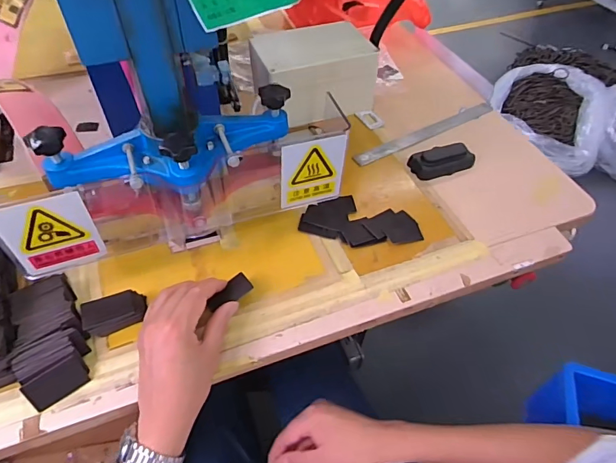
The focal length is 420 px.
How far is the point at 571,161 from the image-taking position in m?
1.807

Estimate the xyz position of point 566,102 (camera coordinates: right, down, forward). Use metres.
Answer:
(1.197, -0.599, 1.950)

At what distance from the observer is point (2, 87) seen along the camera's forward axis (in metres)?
0.516

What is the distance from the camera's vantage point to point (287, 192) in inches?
20.41

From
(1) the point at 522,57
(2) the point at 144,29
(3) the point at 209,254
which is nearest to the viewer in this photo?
(2) the point at 144,29

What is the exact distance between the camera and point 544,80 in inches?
80.40

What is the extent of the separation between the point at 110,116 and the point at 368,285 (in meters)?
0.443

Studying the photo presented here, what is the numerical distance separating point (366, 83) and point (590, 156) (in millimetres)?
1668

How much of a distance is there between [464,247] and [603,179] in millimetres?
1752

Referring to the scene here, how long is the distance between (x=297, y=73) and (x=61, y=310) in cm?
40.0

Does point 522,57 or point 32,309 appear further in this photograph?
point 522,57

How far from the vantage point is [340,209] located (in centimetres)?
62.4

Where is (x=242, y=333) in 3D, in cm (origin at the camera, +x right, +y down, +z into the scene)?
(-7.6, 11.9, 49.2)

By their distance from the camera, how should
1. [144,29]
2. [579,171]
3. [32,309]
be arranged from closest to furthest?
[144,29] < [32,309] < [579,171]

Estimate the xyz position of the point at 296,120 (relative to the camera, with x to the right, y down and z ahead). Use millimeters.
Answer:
(-17, -164, 624)

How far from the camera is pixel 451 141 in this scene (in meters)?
0.732

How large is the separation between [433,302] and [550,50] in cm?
232.3

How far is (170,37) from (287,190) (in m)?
0.209

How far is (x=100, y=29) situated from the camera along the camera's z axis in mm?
354

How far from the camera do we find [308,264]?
55.8cm

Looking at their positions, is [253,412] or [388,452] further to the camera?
[253,412]

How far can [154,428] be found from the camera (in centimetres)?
40.5

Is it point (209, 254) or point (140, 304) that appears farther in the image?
point (209, 254)
